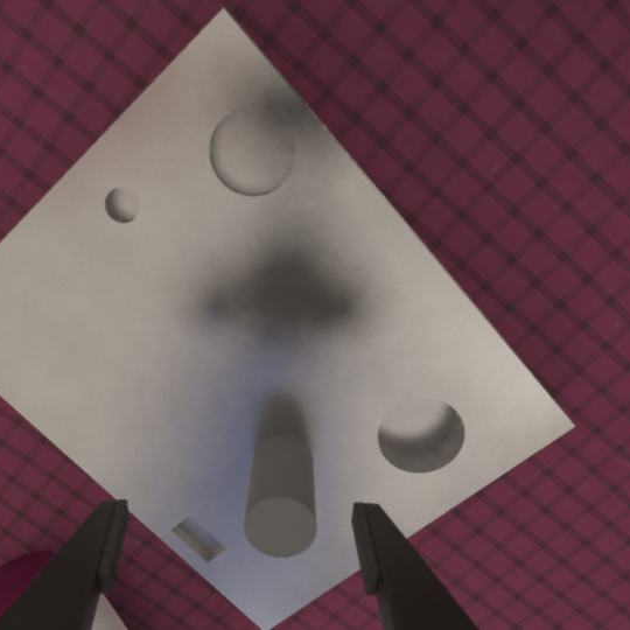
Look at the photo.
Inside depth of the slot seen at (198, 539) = 0.004 m
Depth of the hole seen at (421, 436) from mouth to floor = 0.012 m
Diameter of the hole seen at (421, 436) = 0.027 m
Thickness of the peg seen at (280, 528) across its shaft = 0.020 m
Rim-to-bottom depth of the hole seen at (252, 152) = 0.006 m
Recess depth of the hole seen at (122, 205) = 0.005 m
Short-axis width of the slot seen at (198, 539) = 0.009 m
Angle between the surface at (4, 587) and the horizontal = 90 degrees
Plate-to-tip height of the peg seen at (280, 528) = 0.032 m
